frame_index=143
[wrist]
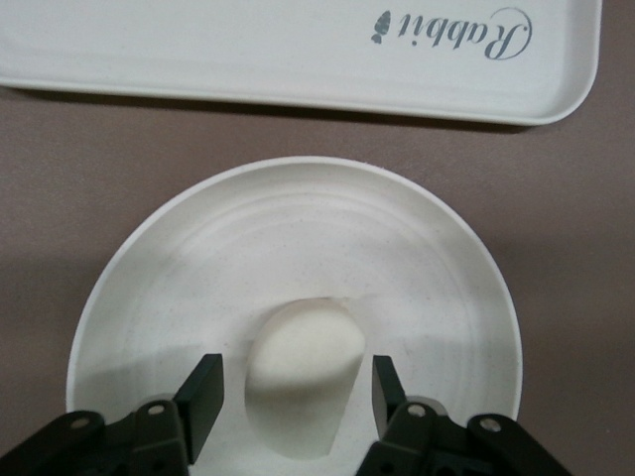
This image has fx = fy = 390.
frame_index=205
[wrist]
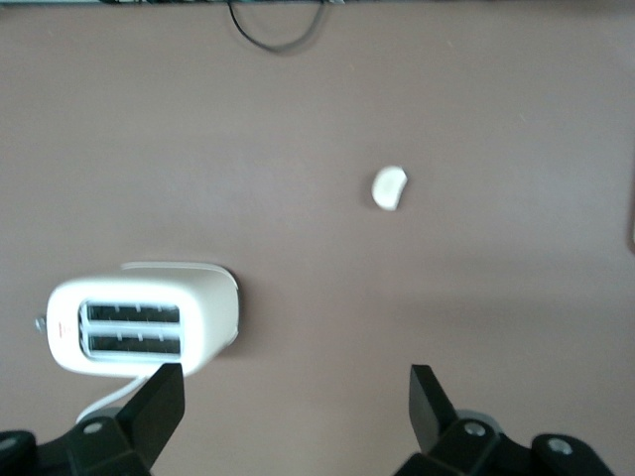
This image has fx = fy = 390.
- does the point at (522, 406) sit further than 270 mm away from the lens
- Yep.
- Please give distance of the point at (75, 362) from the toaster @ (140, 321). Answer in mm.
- 100 mm.
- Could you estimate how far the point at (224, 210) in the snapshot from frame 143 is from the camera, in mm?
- 164 mm.
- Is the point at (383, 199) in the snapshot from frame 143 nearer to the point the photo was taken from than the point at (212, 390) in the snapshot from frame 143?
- Nope.
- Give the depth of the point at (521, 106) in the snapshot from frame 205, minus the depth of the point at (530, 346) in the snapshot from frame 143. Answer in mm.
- 384 mm.
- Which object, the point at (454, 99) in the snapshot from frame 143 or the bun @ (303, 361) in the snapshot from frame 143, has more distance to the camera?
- The point at (454, 99) in the snapshot from frame 143.
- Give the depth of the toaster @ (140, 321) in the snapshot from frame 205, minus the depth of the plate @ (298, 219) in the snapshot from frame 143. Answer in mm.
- 353 mm.
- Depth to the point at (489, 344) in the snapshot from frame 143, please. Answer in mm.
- 187 mm.
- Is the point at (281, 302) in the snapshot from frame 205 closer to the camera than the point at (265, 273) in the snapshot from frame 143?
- Nope.
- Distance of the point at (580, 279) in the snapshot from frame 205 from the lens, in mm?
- 599 mm.
